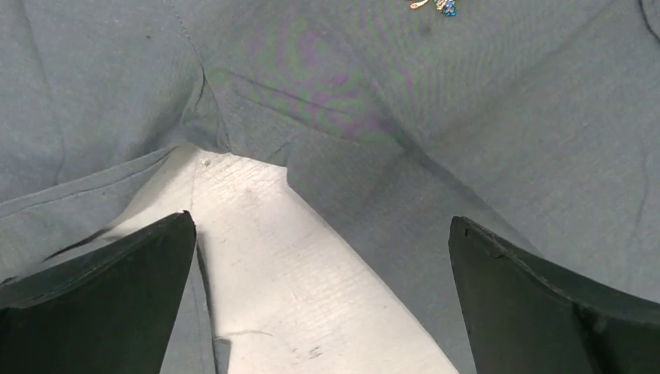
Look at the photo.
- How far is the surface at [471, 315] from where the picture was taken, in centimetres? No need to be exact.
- The surface at [471, 315] sits about 12 centimetres away.
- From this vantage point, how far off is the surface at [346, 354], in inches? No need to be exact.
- Looks like 10 inches.
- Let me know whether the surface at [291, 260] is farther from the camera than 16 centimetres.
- Yes.
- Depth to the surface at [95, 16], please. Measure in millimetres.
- About 244 millimetres.
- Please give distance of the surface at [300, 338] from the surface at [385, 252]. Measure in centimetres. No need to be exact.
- Approximately 8 centimetres.
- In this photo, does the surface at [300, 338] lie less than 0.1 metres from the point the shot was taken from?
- No.
